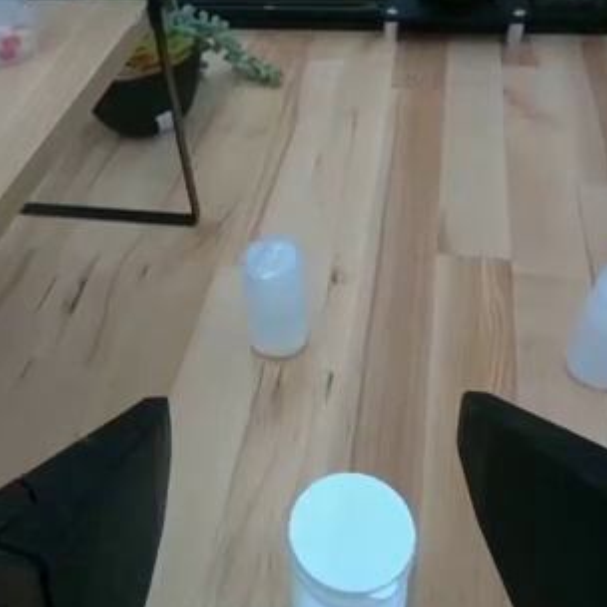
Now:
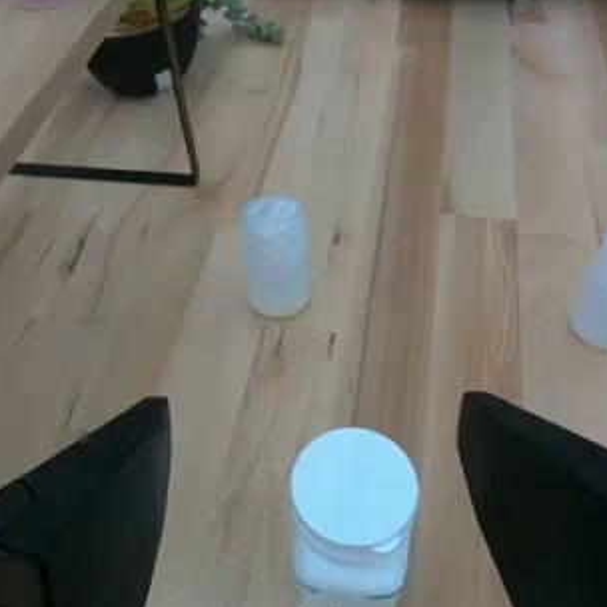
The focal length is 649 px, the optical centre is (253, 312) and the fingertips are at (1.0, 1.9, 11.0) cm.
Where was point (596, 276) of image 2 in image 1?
[589, 316]
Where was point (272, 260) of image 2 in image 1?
[271, 299]
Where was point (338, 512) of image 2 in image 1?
[336, 558]
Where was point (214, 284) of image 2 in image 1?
[213, 324]
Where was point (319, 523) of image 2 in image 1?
[317, 569]
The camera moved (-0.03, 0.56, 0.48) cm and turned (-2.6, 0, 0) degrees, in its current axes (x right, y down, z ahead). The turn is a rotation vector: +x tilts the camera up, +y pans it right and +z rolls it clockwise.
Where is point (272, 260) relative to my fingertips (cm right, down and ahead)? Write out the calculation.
In image 1: (271, 299)
Lens distortion: small
With the camera's turn undone = (271, 299) rotated by (2.6, 0, 0) degrees = (271, 269)
Parallax in y = 269 - 260 = 9 px, too small to triangulate
Estimated depth ≈ 31.9 cm
Right of the camera = (x - centre x) × depth / focal length = (272 - 253) × 31.9 / 649 = 0.9 cm
Down from the camera = (y - centre y) × depth / focal length = (260 - 312) × 31.9 / 649 = -2.6 cm
Offset = (right, down, depth) - fingertips = (0.9, -2.6, 31.9) - (1.0, 1.9, 11.0) = (-0.1, -4.5, 20.9) cm
Between the fingers? no
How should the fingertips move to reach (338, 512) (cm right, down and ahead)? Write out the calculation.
In image 1: (336, 558)
Lens distortion: small
With the camera's turn undone = (336, 558) rotated by (2.6, 0, 0) degrees = (335, 525)
Parallax in y = 525 - 512 = 13 px
Pixels from centre = 525 - 312 = 213 px
Depth = (focal length × move down - pixels from centre × move ahead) / parallax = (649 × 0.56 - 213 × 0.48) / 13 = (363.44 - 102.24) / 13 = 261.2 / 13 = 20.1 cm
Right of the camera = (x - centre x) × depth / focal length = (338 - 253) × 20.1 / 649 = 2.6 cm
Down from the camera = (y - centre y) × depth / focal length = (512 - 312) × 20.1 / 649 = 6.2 cm
Offset = (right, down, depth) - fingertips = (2.6, 6.2, 20.1) - (1.0, 1.9, 11.0) = (1.6, 4.3, 9.1) cm
Between the fingers? no
